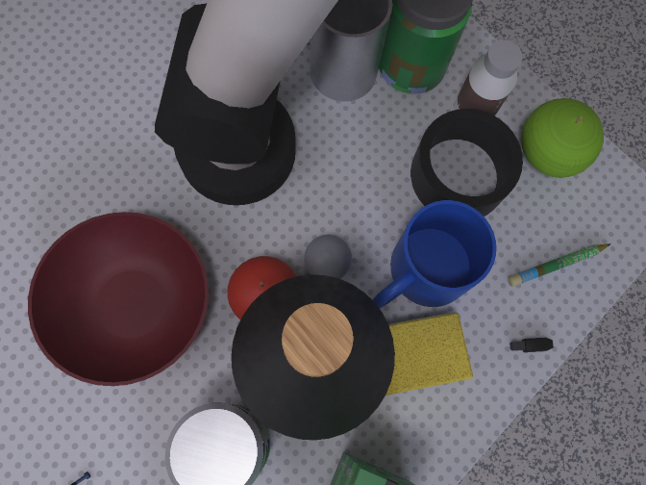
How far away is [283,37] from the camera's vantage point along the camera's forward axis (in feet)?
1.19

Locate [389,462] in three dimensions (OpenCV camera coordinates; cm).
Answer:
(5.8, 19.0, 55.6)

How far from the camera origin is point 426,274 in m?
0.59

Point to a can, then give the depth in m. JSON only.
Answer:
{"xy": [217, 446], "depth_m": 0.439}

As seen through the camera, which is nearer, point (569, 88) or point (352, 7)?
point (352, 7)

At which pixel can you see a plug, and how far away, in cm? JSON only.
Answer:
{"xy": [533, 344], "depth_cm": 57.5}

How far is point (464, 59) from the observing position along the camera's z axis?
0.66m

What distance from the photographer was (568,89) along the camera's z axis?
5.359 feet

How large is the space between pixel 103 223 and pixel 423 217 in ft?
0.91

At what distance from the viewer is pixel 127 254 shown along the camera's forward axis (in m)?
0.59

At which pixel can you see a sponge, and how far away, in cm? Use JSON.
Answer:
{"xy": [429, 353], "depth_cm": 54.2}

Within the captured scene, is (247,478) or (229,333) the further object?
(229,333)

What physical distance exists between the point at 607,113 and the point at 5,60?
1.43 m

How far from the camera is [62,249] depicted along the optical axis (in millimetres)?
557

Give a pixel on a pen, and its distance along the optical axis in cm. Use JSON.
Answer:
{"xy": [556, 265], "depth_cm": 59.5}

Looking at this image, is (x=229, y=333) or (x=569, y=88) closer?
(x=229, y=333)

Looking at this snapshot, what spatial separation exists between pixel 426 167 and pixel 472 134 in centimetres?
7.8

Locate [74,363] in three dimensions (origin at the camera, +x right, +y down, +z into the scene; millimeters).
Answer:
(-203, 99, 538)

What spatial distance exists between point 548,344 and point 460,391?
9.1 centimetres

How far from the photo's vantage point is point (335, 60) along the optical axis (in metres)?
0.57

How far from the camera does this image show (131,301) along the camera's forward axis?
22.84 inches
